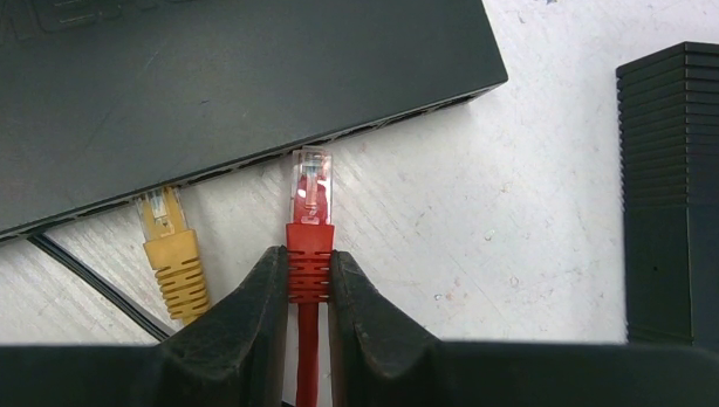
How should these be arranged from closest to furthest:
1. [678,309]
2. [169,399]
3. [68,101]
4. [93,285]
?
[169,399]
[68,101]
[93,285]
[678,309]

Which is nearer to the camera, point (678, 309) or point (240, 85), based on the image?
point (240, 85)

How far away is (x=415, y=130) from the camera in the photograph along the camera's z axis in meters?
0.166

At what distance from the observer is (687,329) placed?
156 millimetres

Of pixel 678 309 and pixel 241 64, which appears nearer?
pixel 241 64

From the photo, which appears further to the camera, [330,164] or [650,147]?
[650,147]

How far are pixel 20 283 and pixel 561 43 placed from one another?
0.188 meters

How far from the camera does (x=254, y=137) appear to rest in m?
0.128

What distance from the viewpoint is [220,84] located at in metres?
0.127

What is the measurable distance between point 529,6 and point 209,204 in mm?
127

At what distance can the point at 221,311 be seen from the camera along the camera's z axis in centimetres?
9.3

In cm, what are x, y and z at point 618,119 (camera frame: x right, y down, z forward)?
(9.0, -2.9, 18.4)

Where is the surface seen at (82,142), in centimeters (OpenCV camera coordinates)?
(-6.8, -1.5, 11.9)

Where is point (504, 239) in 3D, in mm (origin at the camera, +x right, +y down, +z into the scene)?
(47, 12, 171)

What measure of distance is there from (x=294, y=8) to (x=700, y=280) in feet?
0.460

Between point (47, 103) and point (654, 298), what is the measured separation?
185mm

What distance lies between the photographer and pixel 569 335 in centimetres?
17.4

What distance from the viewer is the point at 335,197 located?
0.158 metres

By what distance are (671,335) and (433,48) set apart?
0.372 ft

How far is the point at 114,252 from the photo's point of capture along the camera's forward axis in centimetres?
14.2

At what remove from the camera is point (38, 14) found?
0.118 m

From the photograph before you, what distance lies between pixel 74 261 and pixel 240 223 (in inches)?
1.90

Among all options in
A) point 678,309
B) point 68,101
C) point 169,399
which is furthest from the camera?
point 678,309
